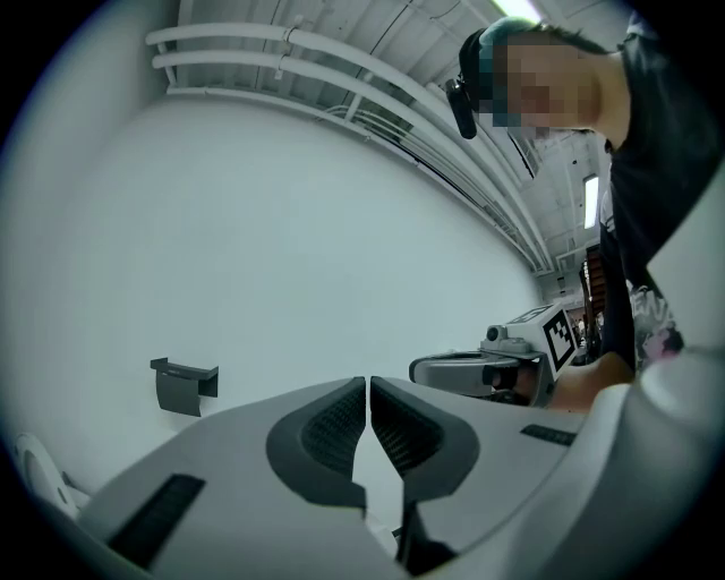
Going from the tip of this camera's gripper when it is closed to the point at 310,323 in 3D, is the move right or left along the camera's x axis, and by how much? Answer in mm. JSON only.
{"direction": "left", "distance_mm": 202}

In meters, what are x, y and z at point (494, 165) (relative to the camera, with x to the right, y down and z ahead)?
(1.101, -1.079, 1.060)

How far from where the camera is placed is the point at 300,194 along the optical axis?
2.269ft

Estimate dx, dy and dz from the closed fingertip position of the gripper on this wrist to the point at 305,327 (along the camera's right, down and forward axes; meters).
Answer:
(-0.219, 0.074, 0.460)

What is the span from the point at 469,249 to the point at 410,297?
0.938 meters

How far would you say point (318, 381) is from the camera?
1.781ft

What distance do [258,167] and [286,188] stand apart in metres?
0.187

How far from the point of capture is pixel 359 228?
0.802 m

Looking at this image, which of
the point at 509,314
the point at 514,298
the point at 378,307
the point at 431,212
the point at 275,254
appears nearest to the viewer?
the point at 275,254

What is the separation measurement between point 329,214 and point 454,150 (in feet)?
3.785

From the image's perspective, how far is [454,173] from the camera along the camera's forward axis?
1305 mm

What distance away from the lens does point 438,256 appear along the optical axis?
1.070m

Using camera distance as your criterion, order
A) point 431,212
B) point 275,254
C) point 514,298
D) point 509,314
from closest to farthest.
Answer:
point 275,254 → point 431,212 → point 509,314 → point 514,298

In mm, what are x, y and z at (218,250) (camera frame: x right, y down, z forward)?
(-514, -142, 478)

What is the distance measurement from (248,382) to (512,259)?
3.182 meters

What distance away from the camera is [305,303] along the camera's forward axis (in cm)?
59.1

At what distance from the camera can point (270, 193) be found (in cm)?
62.0

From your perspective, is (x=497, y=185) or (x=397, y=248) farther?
(x=497, y=185)

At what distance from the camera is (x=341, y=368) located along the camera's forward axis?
59.3 centimetres

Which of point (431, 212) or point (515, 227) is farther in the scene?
point (515, 227)

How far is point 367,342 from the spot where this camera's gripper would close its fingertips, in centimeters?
58.1

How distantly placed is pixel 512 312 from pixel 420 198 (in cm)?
165.8

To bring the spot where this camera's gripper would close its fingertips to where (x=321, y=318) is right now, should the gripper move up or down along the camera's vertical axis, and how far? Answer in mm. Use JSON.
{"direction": "down", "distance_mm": 46}

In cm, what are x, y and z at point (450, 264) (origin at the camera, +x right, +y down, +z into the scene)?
(59.1, -19.0, 112.0)

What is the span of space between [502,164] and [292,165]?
67.74 inches

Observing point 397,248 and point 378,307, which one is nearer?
point 378,307

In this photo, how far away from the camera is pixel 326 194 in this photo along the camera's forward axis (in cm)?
75.9
